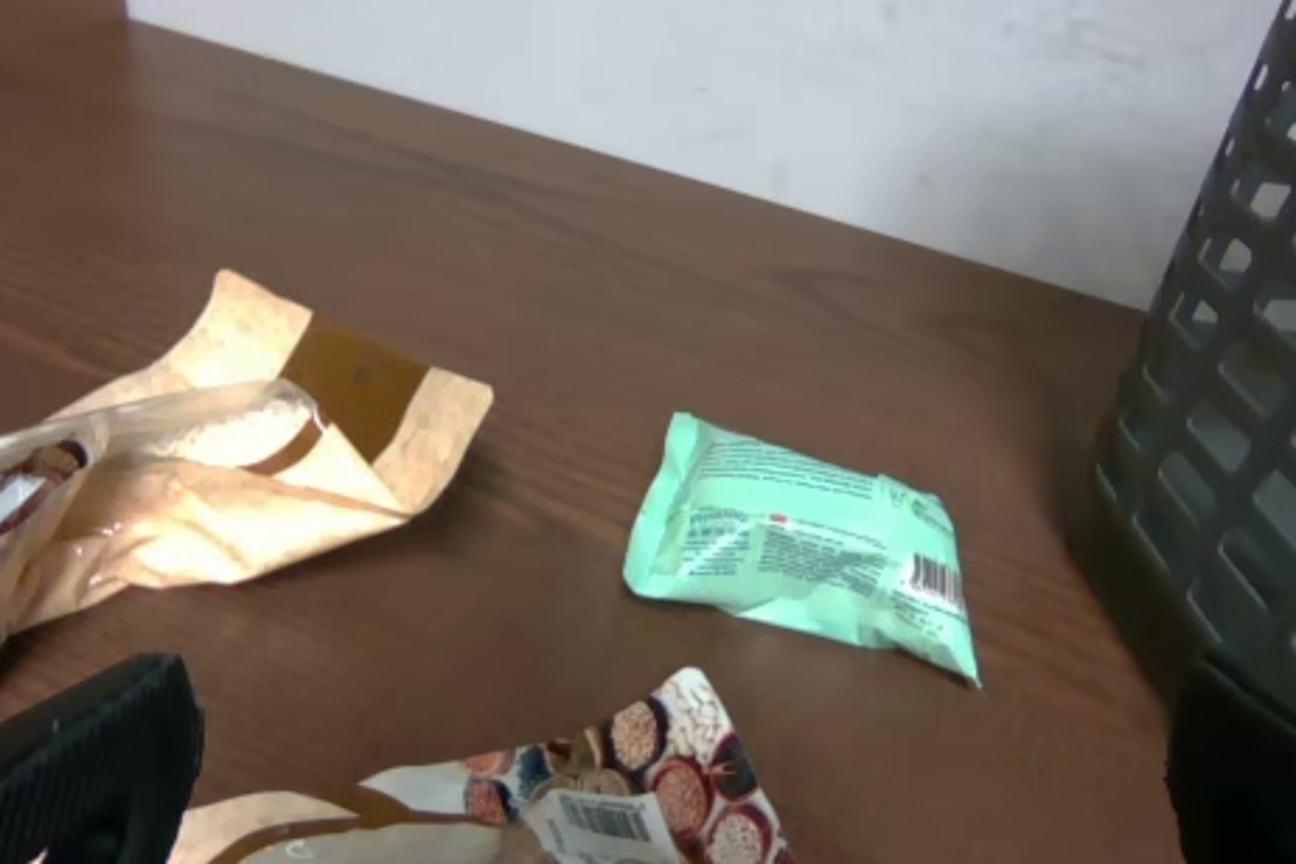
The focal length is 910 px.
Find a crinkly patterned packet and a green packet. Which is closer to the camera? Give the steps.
Crinkly patterned packet: at (601, 800), depth: about 24.5 cm
Green packet: at (806, 548), depth: about 30.4 cm
Depths: 24.5 < 30.4
Closer to the camera: crinkly patterned packet
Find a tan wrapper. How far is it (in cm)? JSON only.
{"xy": [147, 511], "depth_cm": 27.1}
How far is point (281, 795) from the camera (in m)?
0.238
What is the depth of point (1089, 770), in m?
0.092
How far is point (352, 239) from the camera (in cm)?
47.5
